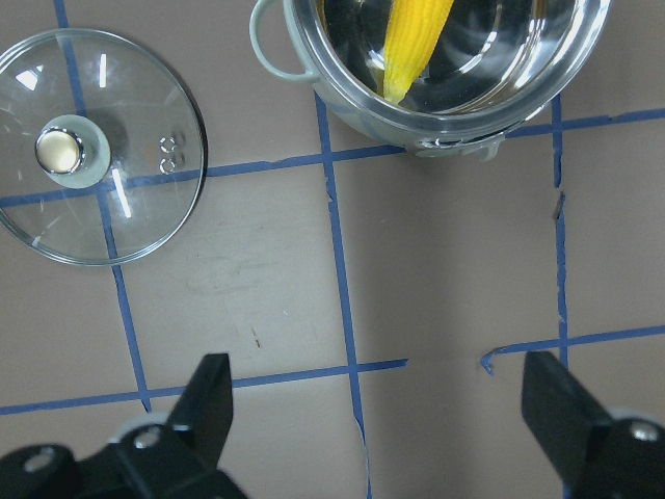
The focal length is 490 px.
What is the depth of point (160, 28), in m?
0.480
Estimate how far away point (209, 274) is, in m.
0.530
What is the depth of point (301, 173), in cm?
51.0
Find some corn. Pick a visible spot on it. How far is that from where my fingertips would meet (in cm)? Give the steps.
Where the fingertips would meet: pixel (375, 365), depth ≈ 15.9 cm
Corn: pixel (417, 21), depth ≈ 40.3 cm
Forward = object depth − fingertip depth = 40.3 − 15.9 = 24.4 cm
Right of the fingertips ≈ 5.2 cm
Down from the fingertips ≈ -22.7 cm
Total distance = √(forward² + right² + down²) = √(24.4² + 5.2² + (-22.7)²) = 33.7 cm
